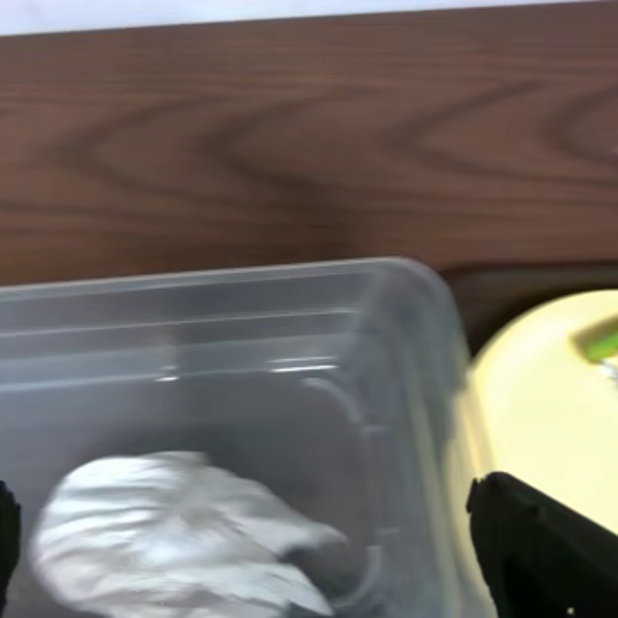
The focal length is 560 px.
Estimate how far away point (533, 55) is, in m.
0.357
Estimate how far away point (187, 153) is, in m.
0.334
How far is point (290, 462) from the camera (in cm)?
26.1
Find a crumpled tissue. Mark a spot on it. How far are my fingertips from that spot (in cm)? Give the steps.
Where the fingertips would meet: at (233, 507), depth ≈ 9.5 cm
Crumpled tissue: at (175, 533), depth ≈ 22.5 cm
Forward = object depth − fingertip depth = 22.5 − 9.5 = 13.0 cm
Right of the fingertips ≈ -2.5 cm
Down from the fingertips ≈ 5.6 cm
Straight-line distance = √(forward² + right² + down²) = √(13.0² + (-2.5)² + 5.6²) = 14.4 cm
